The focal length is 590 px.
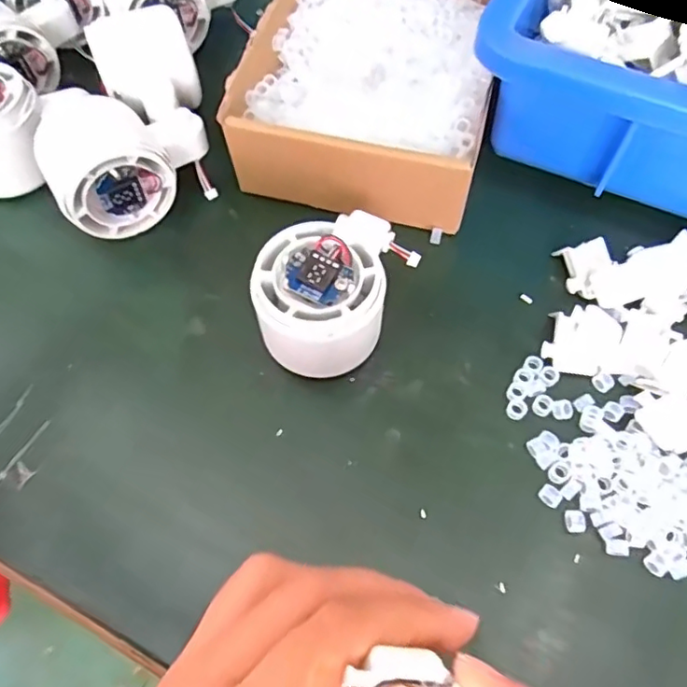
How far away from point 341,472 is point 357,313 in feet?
0.240

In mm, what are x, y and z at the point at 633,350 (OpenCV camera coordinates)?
(138, 3, 277)

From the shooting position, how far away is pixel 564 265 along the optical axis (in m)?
0.307

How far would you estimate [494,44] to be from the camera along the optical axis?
28.4cm

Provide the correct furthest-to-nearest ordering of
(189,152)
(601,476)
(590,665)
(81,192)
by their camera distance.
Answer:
(189,152) → (81,192) → (601,476) → (590,665)

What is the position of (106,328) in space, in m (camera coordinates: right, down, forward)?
(-0.121, -0.008, 0.302)

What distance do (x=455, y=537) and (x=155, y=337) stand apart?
0.172m

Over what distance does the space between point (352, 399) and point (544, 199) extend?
16.4cm

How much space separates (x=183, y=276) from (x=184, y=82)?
0.353 feet

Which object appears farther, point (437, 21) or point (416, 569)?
point (437, 21)

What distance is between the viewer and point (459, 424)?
27.3cm

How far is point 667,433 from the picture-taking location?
26.0 centimetres

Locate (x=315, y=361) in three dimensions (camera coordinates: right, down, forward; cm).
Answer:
(-1.2, 0.8, 26.0)

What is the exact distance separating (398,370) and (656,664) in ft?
0.517

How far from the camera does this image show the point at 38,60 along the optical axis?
1.169 ft

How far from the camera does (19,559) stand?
248 millimetres

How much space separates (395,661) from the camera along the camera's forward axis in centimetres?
16.0

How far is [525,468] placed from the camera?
260 mm

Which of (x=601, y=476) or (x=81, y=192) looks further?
(x=81, y=192)

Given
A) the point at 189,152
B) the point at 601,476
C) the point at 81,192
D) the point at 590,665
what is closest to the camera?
the point at 590,665

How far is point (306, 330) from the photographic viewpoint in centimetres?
24.6

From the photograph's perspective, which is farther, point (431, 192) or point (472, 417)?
point (431, 192)

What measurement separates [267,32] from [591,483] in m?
0.291
